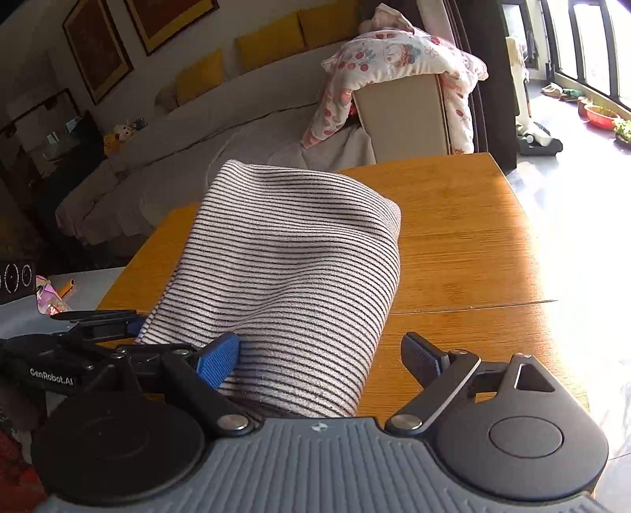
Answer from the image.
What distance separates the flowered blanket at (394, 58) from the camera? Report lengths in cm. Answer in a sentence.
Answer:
That's 57.4 cm.
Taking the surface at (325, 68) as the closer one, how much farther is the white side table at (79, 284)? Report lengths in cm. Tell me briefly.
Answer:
Looks like 13.5 cm.
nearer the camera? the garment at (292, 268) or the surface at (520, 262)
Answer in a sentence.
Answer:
It's the garment at (292, 268).
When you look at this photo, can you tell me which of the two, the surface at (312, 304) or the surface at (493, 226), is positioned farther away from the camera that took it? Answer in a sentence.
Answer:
The more distant is the surface at (493, 226).
